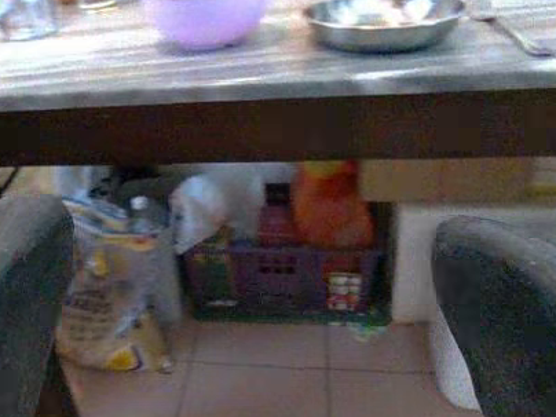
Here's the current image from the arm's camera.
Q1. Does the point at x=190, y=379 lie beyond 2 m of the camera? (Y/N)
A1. N

